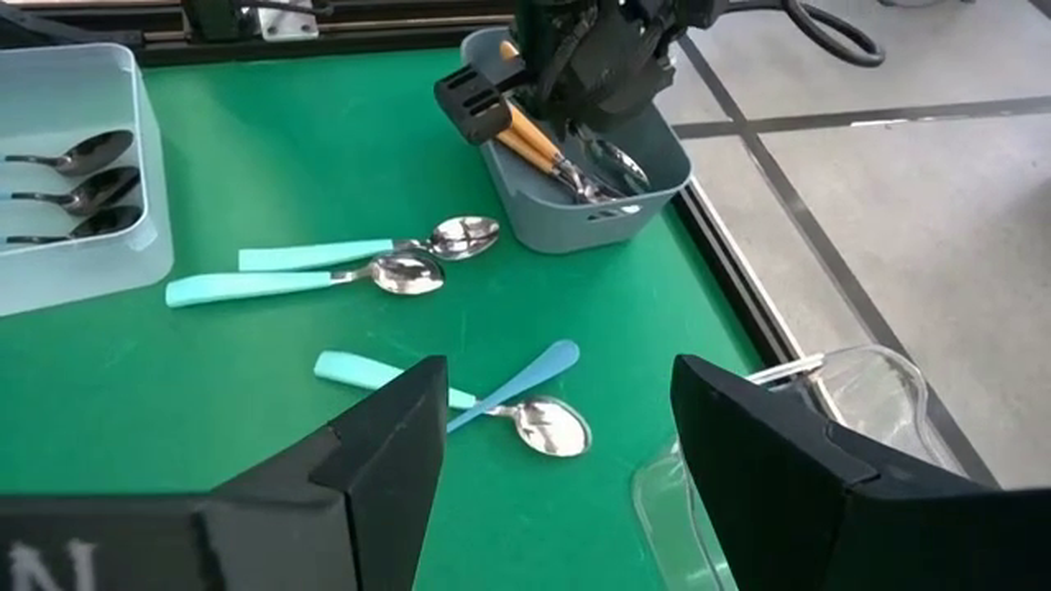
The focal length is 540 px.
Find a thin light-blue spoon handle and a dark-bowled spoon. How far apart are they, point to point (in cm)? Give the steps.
Thin light-blue spoon handle: pixel (298, 256), depth ≈ 39.0 cm
Dark-bowled spoon: pixel (92, 155), depth ≈ 39.7 cm
Gap in the image plane ≈ 17.7 cm
Depth gap = 39.7 − 39.0 = 0.7 cm
Straight-line distance = √(gap in the image plane² + depth gap²) = √(17.7² + 0.7²) = 17.7 cm
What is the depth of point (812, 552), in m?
0.066
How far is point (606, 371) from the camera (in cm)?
39.6
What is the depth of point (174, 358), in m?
0.348
